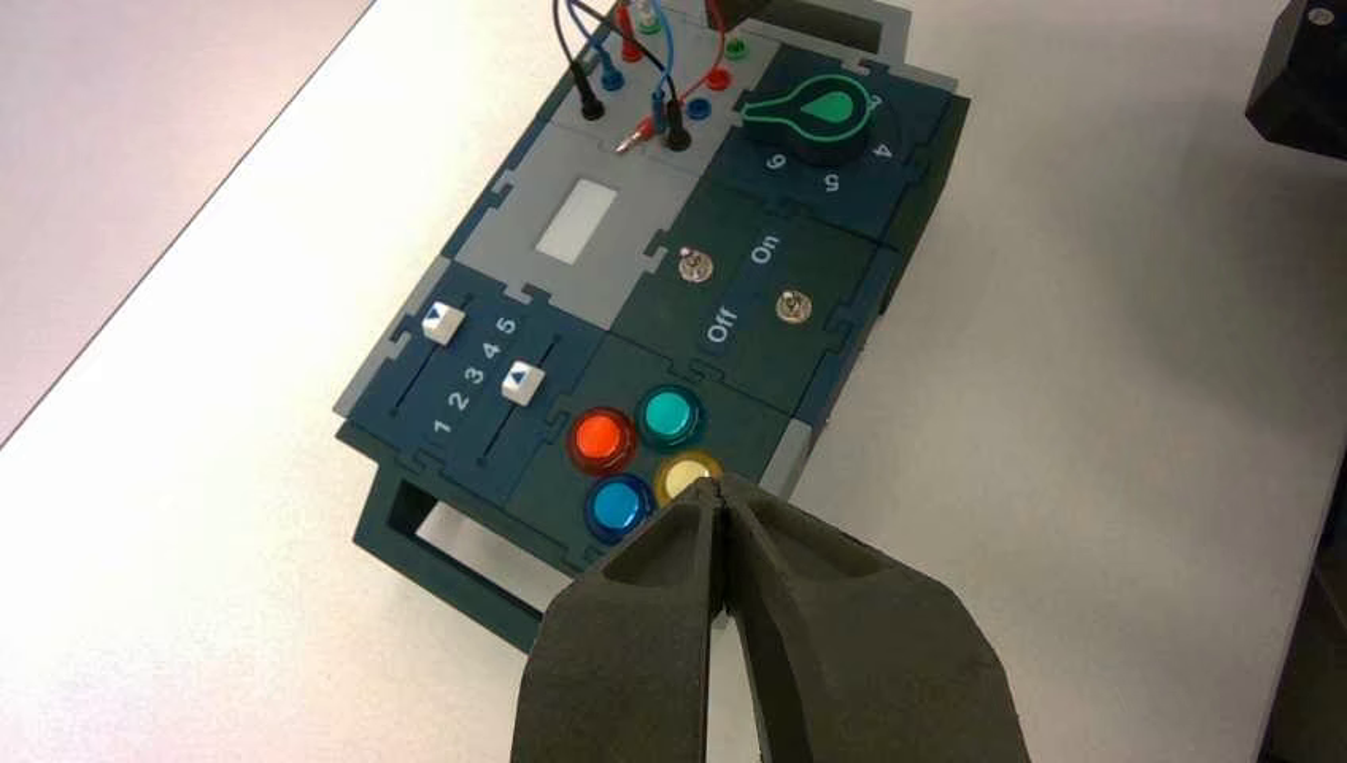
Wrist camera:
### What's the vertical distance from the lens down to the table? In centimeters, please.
39.4

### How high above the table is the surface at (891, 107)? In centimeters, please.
8.8

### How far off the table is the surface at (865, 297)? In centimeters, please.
8.7

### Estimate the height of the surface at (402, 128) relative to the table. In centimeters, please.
0.0

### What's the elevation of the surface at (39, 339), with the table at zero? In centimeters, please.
0.0

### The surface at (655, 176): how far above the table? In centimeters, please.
8.7

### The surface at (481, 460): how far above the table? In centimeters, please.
8.8

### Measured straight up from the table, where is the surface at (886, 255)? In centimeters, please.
8.7

